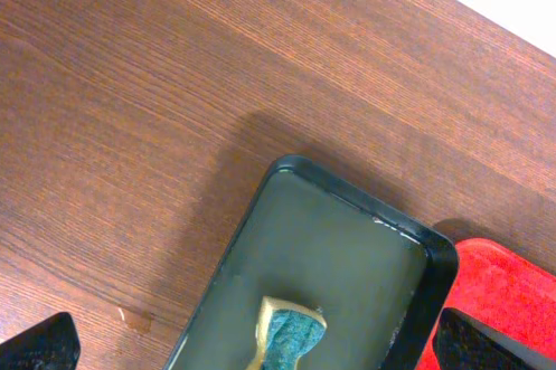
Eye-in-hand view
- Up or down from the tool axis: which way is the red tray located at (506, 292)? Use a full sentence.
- In the end effector's frame, the vertical direction toward the red tray located at (506, 292) is down.
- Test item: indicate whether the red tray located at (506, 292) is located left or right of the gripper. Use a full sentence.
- Compared with the jaws, the red tray located at (506, 292) is off to the right.
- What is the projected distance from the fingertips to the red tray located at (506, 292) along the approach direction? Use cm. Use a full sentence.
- Along the tool axis, the red tray located at (506, 292) sits beyond the tool tip by 21.4 cm.
